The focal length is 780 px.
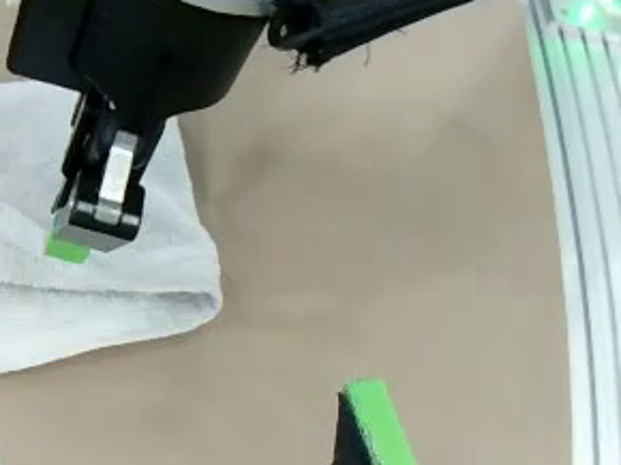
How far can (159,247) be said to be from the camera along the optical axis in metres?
0.467

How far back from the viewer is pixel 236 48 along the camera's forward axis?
0.271 meters

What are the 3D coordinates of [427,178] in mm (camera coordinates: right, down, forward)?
(81, -36, 530)

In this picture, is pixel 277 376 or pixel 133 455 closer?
pixel 133 455

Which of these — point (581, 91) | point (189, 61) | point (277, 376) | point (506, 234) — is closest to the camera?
point (189, 61)

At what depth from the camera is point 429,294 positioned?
19.40 inches

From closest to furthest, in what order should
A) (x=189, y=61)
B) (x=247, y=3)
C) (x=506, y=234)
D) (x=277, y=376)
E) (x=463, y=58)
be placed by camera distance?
(x=247, y=3) → (x=189, y=61) → (x=277, y=376) → (x=506, y=234) → (x=463, y=58)

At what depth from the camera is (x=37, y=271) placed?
1.442 feet

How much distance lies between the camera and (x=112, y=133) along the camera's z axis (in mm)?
284

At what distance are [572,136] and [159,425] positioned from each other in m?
0.529

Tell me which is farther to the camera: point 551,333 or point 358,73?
point 358,73

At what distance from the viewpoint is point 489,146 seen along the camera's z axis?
0.553 m

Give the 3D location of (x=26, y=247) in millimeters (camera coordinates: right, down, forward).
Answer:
(-169, 10, 445)

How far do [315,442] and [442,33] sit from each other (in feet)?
1.084

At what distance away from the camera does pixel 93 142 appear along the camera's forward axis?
285mm

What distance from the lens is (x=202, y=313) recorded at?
454 millimetres

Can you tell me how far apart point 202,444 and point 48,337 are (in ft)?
0.354

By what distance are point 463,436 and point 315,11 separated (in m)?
0.301

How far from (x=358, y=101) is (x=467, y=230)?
0.118 metres

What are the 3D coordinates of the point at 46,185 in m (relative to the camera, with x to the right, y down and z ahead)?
(-0.164, -0.029, 0.464)

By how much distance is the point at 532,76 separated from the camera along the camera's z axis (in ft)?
1.944

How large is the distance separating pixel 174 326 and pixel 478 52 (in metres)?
0.322

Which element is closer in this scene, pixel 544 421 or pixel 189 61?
pixel 189 61
